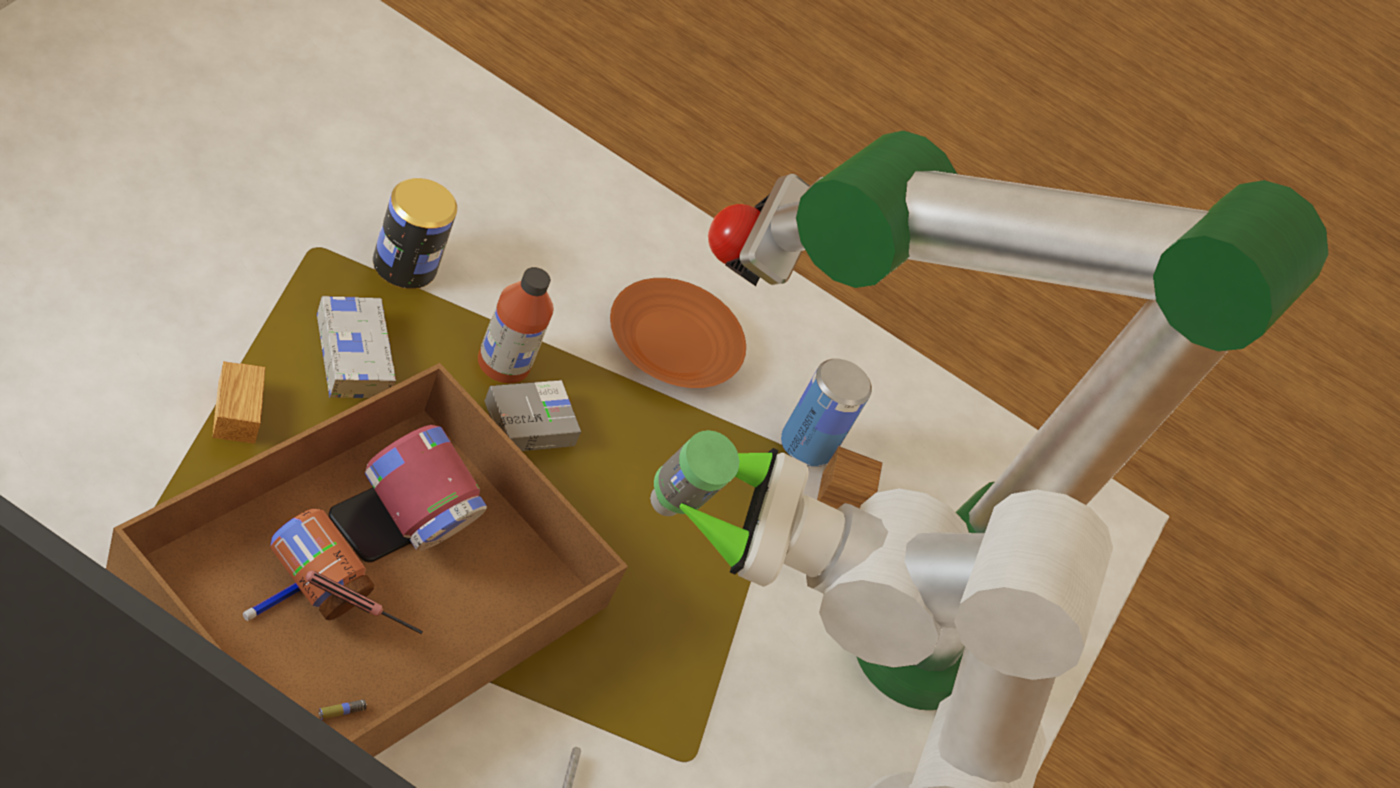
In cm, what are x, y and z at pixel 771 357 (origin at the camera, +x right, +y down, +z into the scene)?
(8.4, -4.3, 242.5)

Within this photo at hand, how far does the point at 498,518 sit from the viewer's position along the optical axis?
2.146 m

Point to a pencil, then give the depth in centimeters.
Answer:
(271, 602), 198.5 centimeters

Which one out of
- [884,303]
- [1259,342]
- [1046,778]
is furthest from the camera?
[1259,342]

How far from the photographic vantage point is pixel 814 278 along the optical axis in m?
3.648

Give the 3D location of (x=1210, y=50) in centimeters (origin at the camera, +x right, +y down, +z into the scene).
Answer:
(111.6, -75.1, 450.7)

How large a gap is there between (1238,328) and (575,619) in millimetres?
740

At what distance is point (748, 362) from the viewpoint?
2.408 metres

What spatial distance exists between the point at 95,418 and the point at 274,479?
0.191 metres

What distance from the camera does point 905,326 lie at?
3.645m

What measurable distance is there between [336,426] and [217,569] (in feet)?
0.617

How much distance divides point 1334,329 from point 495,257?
2211 millimetres

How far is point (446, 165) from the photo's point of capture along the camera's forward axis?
245.3cm

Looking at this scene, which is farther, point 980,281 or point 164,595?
point 980,281

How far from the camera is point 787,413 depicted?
2.377m

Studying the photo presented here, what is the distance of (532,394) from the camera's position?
223.4cm

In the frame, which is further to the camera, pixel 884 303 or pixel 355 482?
pixel 884 303

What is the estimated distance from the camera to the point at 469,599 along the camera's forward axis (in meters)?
2.071

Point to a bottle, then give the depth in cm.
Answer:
[695, 473], 175.6 cm
